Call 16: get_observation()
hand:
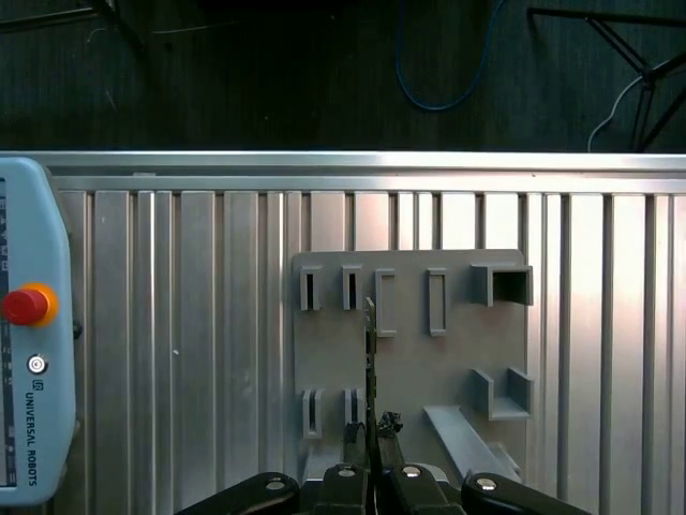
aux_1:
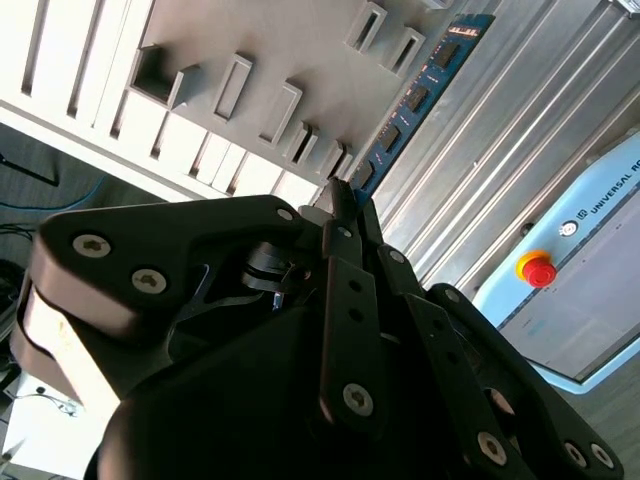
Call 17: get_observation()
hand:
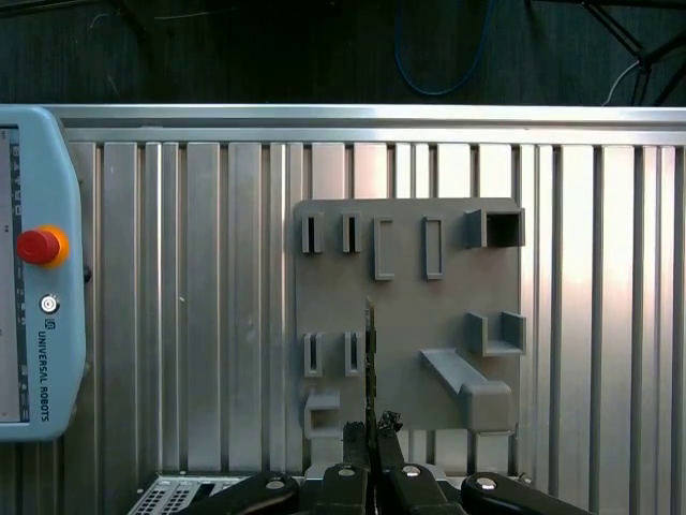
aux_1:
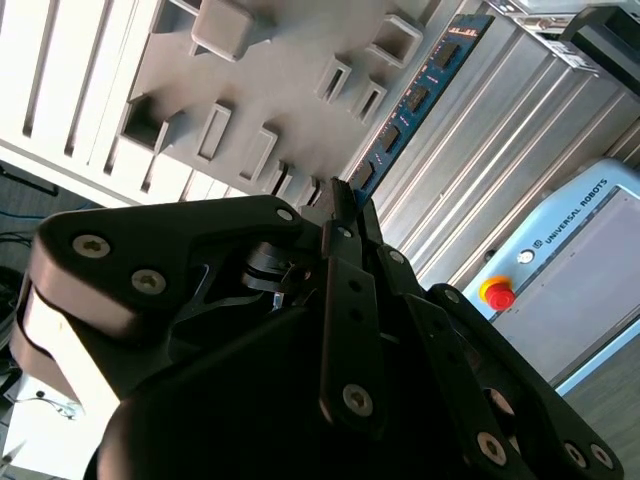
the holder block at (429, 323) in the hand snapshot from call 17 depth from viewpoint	0.396 m
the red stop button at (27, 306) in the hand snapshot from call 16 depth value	0.330 m
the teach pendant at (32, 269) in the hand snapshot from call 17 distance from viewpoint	0.362 m
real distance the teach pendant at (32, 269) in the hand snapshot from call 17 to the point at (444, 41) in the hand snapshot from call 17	1.174 m
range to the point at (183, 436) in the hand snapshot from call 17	0.403 m
